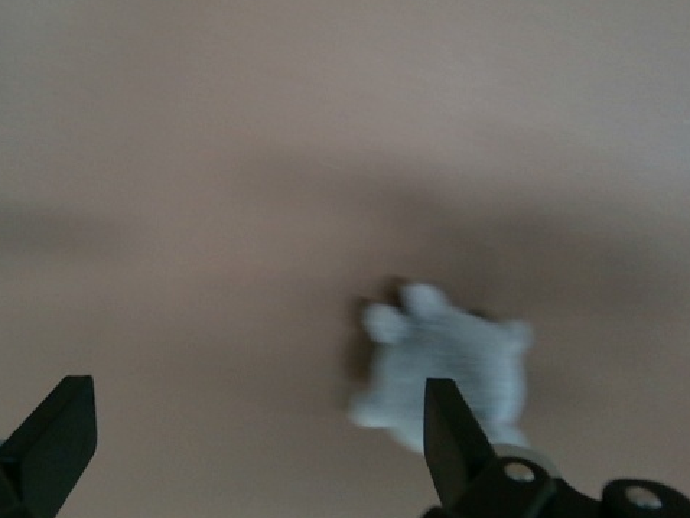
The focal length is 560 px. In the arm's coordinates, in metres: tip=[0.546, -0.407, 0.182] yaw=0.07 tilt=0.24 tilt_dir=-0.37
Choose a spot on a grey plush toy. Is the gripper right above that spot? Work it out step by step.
Grey plush toy: pixel (426, 339)
Where the gripper would land: (211, 245)
Offset right in the image ≈ 0.127 m
Offset up in the image ≈ -0.063 m
Image right, in the arm's axes = (cos(yaw), sin(yaw)) = (cos(0.07), sin(0.07)) = (0.998, 0.070)
Image up, in the arm's axes = (-sin(yaw), cos(yaw)) = (-0.070, 0.998)
Move = offset right × image right + offset up × image up = 0.127 × (0.998, 0.070) + (-0.063) × (-0.070, 0.998) = (0.131, -0.054) m
New position = tip + move = (0.546, -0.407) + (0.131, -0.054) = (0.677, -0.461) m
Distance to move = √(0.131² + (-0.054)²) = 0.142 m
Lined up (within 0.02 m)? 0.142 ≥ 0.02, so no
